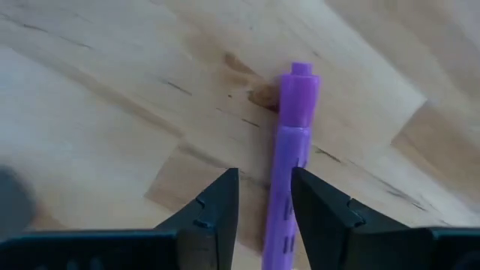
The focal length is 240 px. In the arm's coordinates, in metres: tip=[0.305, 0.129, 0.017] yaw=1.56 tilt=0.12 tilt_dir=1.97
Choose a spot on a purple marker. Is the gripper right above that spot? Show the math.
Purple marker: pixel (301, 82)
Going straight down, the gripper lands at: (257, 152)
Offset right in the image ≈ 0.017 m
Offset up in the image ≈ 0.039 m
Image right, in the arm's axes = (cos(yaw), sin(yaw)) = (cos(1.56), sin(1.56)) = (0.011, 1.000)
Image up, in the arm's axes = (-sin(yaw), cos(yaw)) = (-1.000, 0.011)
Move = offset right × image right + offset up × image up = 0.017 × (0.011, 1.000) + 0.039 × (-1.000, 0.011) = (-0.039, 0.017) m
Goal = tip + move = (0.305, 0.129) + (-0.039, 0.017) = (0.266, 0.146) m
Distance to move = √((-0.039)² + 0.017²) = 0.043 m
Lined up (within 0.02 m)? 0.043 ≥ 0.02, so no
